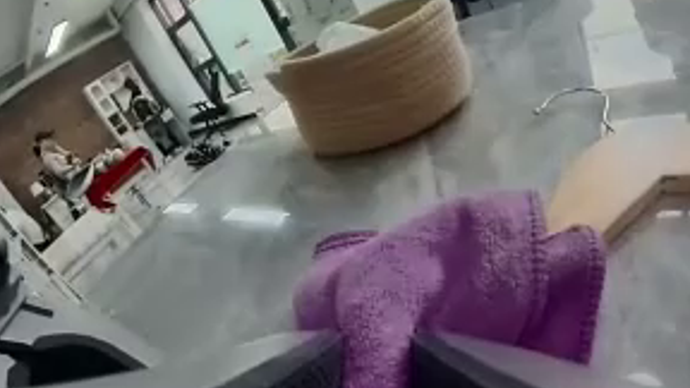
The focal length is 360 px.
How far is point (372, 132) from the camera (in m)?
0.292
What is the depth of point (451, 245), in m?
0.113
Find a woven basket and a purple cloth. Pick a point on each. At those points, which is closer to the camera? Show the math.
Woven basket: pixel (372, 94), depth ≈ 27.0 cm
Purple cloth: pixel (477, 269), depth ≈ 10.8 cm
Comparison: 10.8 < 27.0
Answer: purple cloth
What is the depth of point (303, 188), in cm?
31.3
